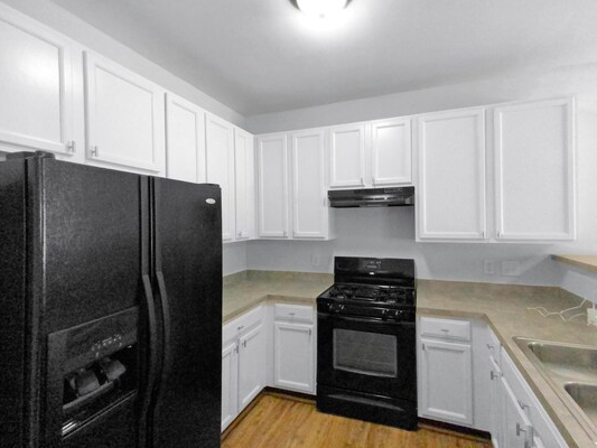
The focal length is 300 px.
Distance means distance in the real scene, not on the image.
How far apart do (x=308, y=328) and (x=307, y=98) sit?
208cm

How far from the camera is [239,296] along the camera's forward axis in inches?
99.0

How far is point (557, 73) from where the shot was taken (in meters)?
2.21

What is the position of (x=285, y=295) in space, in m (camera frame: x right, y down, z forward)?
(-0.11, 0.59, 2.49)

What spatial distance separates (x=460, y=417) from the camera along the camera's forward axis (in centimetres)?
200

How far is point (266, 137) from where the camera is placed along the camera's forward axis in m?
2.84

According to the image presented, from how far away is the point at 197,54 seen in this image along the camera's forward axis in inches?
81.0

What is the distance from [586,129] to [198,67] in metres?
2.96

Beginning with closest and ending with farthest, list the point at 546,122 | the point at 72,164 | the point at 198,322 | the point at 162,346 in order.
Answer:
the point at 72,164
the point at 162,346
the point at 198,322
the point at 546,122

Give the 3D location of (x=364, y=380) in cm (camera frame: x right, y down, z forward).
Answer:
(49, 115, 219)

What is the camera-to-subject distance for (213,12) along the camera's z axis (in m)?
1.63

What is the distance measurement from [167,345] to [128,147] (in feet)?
3.48

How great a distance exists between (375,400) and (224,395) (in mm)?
1077

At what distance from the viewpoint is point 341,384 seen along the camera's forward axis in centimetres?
226

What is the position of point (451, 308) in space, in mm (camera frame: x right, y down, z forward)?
(1066, 584, 2026)

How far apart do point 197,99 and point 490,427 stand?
3.30 m

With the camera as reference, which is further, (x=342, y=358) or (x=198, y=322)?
(x=342, y=358)

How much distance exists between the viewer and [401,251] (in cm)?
270

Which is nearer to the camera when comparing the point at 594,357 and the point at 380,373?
the point at 594,357

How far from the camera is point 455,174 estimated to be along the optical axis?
2.20 meters

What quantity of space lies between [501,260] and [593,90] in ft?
4.73

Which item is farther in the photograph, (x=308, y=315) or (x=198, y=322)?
(x=308, y=315)

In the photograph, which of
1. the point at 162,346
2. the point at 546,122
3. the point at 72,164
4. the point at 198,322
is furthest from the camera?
the point at 546,122
